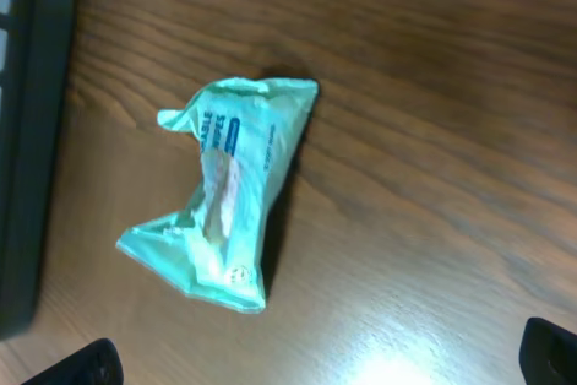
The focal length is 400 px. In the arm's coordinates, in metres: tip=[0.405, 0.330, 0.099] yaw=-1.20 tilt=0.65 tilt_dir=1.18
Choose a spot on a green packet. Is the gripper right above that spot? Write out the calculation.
Green packet: at (199, 245)
Spot straight below the gripper: (415, 294)
Error right in the image ≈ -0.095 m
Error up in the image ≈ 0.022 m
Image right, in the arm's axes = (cos(yaw), sin(yaw)) = (cos(-1.20), sin(-1.20)) = (0.362, -0.932)
Image up, in the arm's axes = (-sin(yaw), cos(yaw)) = (0.932, 0.362)
Move = error right × image right + error up × image up = -0.095 × (0.362, -0.932) + 0.022 × (0.932, 0.362) = (-0.014, 0.097) m
Goal = tip + move = (0.405, 0.330) + (-0.014, 0.097) = (0.391, 0.427) m
Distance to move = √((-0.014)² + 0.097²) = 0.098 m
Lined up (within 0.02 m)? 0.098 ≥ 0.02, so no
